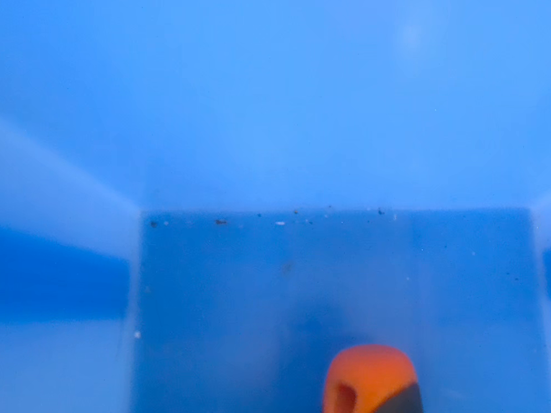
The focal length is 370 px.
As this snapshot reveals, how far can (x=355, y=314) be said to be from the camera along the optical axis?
0.359 ft

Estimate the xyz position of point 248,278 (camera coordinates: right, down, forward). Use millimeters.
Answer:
(-7, 20, 116)

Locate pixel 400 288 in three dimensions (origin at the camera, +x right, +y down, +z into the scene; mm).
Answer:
(39, 24, 109)

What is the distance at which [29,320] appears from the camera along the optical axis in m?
0.083

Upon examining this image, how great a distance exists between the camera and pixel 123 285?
115 millimetres

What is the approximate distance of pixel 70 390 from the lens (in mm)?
92

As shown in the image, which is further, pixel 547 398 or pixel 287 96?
pixel 547 398

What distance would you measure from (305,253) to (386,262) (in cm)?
2.5

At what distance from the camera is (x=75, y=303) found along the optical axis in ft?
0.315

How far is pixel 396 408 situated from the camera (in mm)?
67

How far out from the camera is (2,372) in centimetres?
7.7

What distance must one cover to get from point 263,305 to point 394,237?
0.147 ft

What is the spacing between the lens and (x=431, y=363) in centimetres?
10.3

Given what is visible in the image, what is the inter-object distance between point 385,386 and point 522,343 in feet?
0.206

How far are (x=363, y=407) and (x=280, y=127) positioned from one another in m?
0.051

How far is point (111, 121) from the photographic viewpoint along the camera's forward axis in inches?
2.75

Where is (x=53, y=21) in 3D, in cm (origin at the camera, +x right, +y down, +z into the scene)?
(-2.3, -1.9, 5.0)

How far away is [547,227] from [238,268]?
9.6 centimetres

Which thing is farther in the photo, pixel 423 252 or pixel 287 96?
pixel 423 252

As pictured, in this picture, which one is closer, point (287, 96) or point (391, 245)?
point (287, 96)

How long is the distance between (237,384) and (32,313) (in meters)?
0.051
